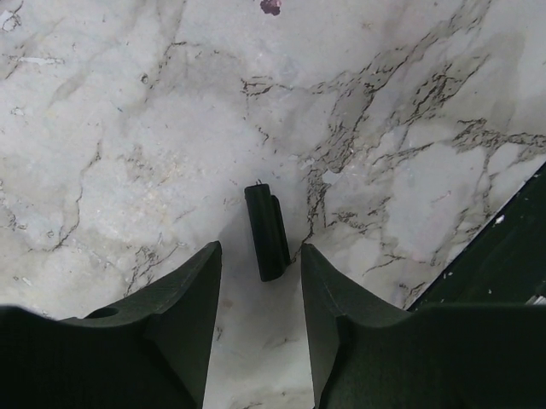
| camera range to the point at x=206, y=216 (m) | 0.150 |
| estimated 3D distance, the small black marker cap located at x=267, y=232 to the point at x=507, y=52 (m) | 0.131 |
| nearer item, the point at x=172, y=340 vs the small black marker cap located at x=267, y=232 | point at x=172, y=340 |
| the point at x=507, y=52/the point at x=23, y=340 farther from lens | point at x=507, y=52 |
| camera-to-point at x=237, y=154 distance (m) | 0.146 |
| the point at x=485, y=272 camera depth (m) | 0.163 |
| the point at x=32, y=271 depth (from camera) (m) | 0.151 |
